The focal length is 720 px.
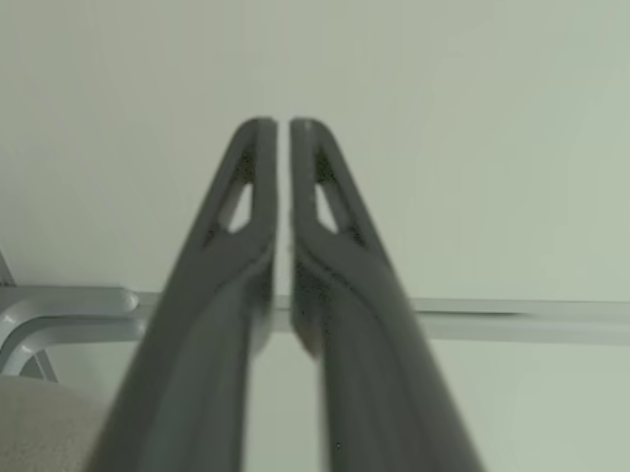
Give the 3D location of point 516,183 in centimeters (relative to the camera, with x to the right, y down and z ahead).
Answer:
(21.2, -5.7, 76.9)

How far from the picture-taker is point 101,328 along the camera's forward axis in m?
0.985

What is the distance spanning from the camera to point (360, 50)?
645 mm

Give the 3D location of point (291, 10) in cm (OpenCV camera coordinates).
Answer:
(-1.9, -20.0, 61.5)

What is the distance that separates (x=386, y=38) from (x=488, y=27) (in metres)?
0.090

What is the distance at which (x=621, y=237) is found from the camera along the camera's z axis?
824 mm

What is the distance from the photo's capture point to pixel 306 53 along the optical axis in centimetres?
65.0

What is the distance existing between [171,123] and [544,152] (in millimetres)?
379

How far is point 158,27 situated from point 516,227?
449mm

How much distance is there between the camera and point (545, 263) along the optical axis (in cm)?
86.3

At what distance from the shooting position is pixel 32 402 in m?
0.663

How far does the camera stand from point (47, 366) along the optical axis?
1080 millimetres

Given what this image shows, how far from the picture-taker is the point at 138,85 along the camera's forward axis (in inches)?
26.85

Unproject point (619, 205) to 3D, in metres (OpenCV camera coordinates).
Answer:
(0.322, -0.035, 0.785)

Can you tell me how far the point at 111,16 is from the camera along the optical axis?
2.045 feet

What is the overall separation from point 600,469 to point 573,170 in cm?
63.1
